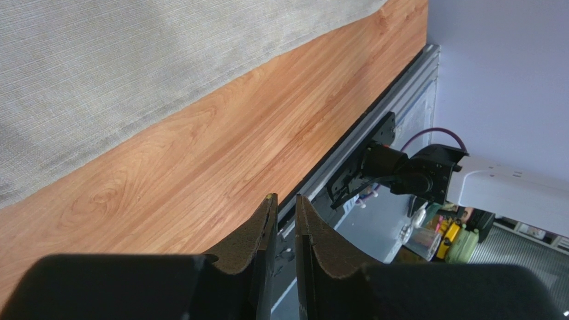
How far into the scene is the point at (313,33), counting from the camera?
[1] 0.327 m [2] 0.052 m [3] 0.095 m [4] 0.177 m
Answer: 1
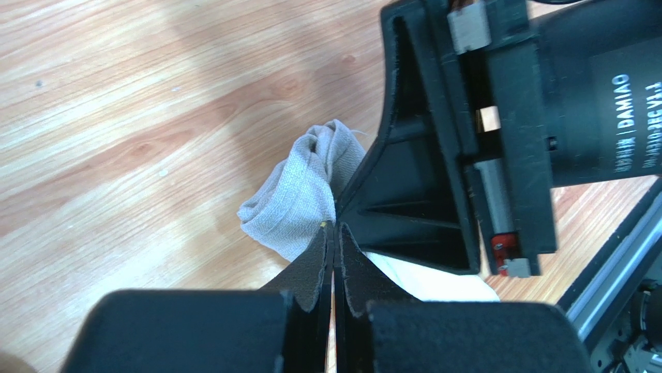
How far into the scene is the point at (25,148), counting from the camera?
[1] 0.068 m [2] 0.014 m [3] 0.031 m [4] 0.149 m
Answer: 4
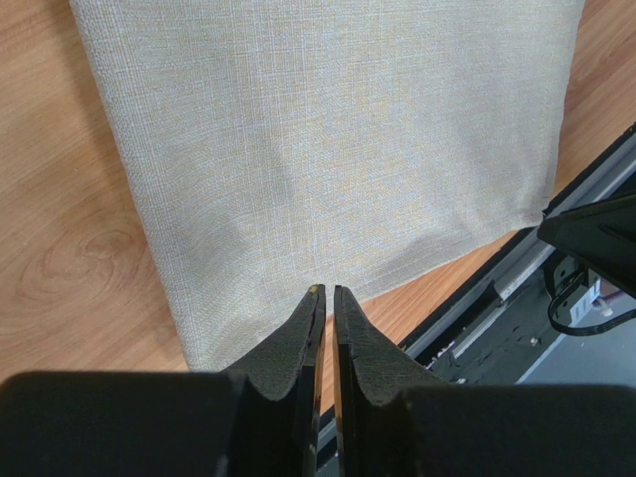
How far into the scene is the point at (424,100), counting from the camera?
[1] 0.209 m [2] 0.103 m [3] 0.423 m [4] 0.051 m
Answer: 1
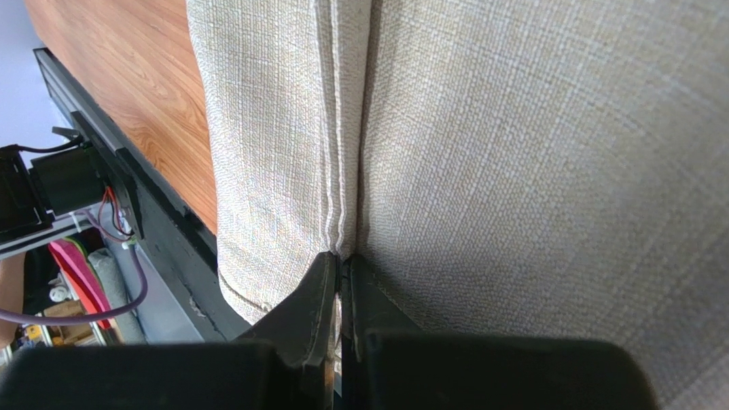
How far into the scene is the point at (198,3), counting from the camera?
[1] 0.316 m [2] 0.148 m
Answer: 2
